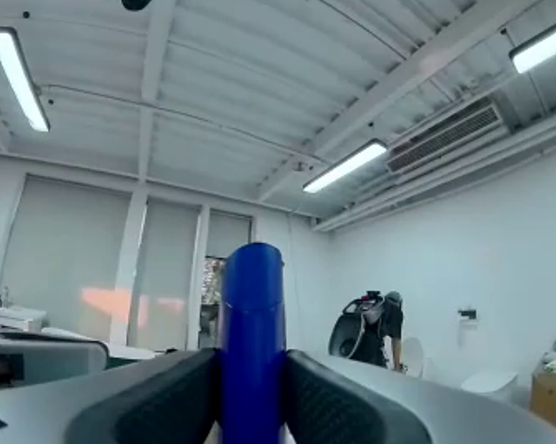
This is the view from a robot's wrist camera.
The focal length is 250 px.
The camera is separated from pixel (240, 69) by 1.75 m.
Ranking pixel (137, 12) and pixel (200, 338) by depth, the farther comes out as pixel (200, 338).
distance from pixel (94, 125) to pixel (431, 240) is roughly 4.04 m
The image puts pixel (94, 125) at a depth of 2.18 m.
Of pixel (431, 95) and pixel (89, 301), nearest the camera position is pixel (431, 95).
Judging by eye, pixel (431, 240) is 2.83 m from the camera.
